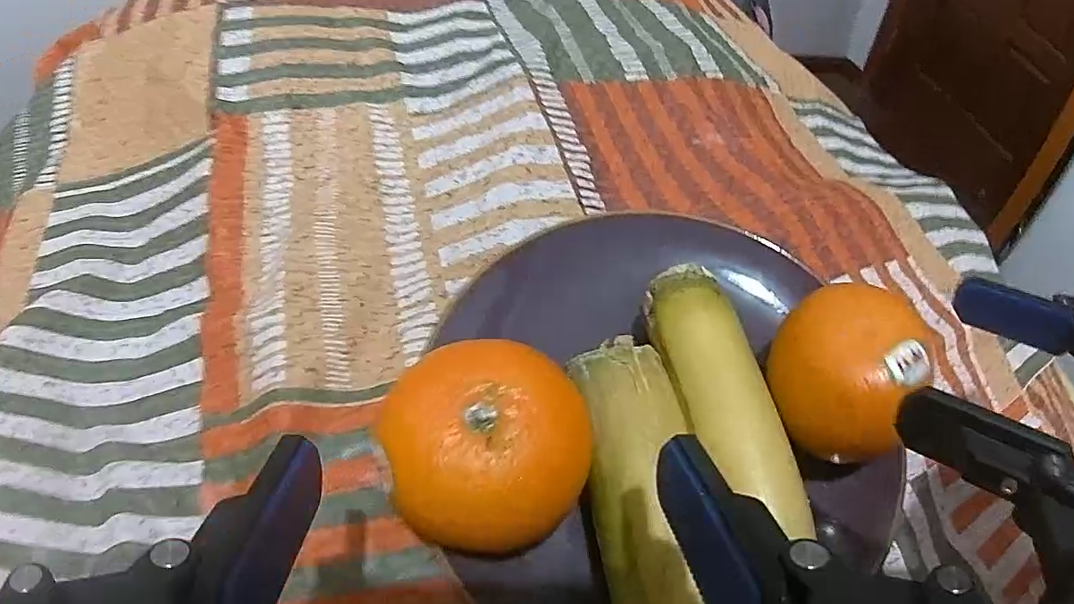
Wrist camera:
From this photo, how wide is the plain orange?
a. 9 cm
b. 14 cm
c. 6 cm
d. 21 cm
c. 6 cm
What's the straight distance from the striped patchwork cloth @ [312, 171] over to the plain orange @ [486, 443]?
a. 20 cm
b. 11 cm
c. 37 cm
a. 20 cm
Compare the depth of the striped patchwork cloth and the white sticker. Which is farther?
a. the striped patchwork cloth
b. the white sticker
a. the striped patchwork cloth
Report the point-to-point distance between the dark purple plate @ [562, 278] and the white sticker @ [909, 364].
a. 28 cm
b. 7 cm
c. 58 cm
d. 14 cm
d. 14 cm
